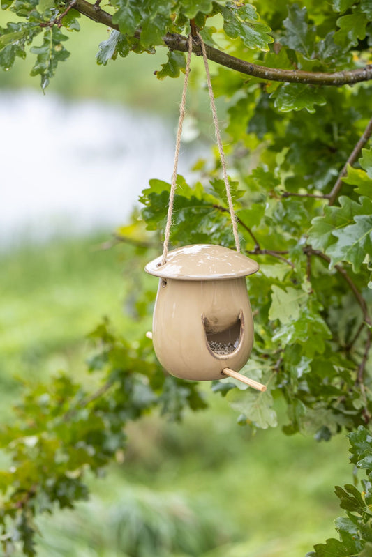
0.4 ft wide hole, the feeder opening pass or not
Yes
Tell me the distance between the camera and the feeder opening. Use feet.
4.4 ft
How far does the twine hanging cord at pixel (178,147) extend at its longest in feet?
1.0 ft
